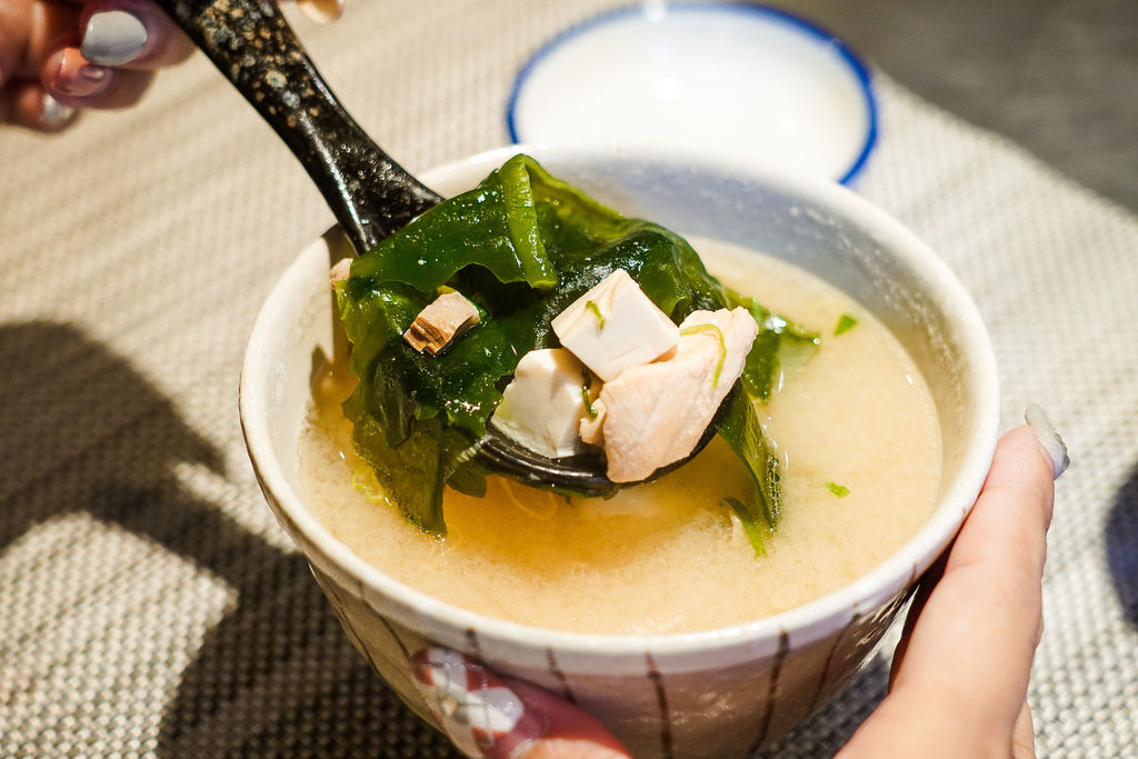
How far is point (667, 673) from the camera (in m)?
0.293
